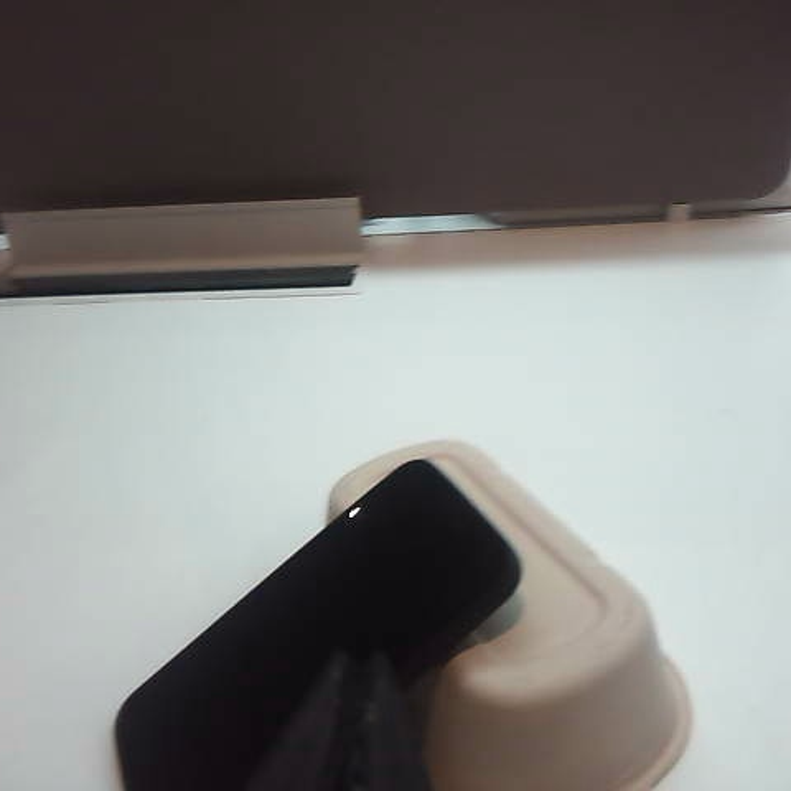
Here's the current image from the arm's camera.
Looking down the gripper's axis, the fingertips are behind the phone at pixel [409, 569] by 14.0 centimetres.
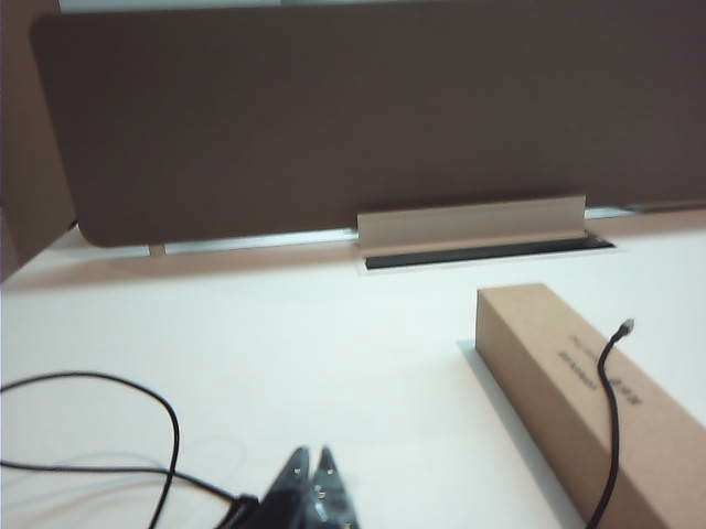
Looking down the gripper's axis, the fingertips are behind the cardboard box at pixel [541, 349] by 23.5 centimetres.
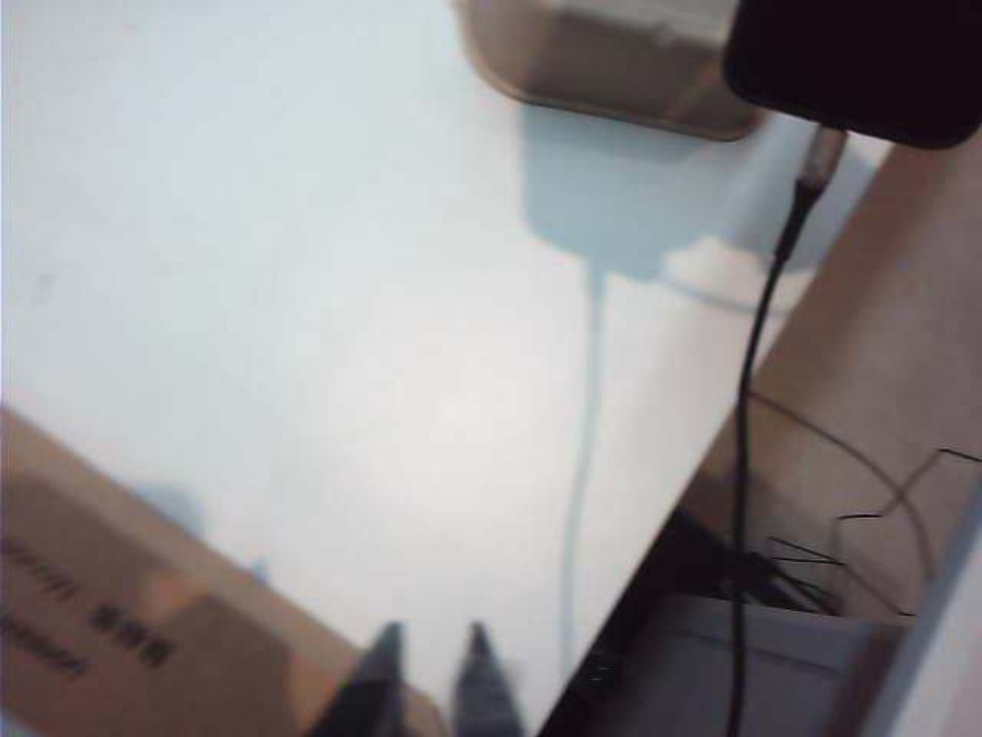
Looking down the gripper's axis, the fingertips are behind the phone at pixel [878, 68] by 16.4 centimetres.
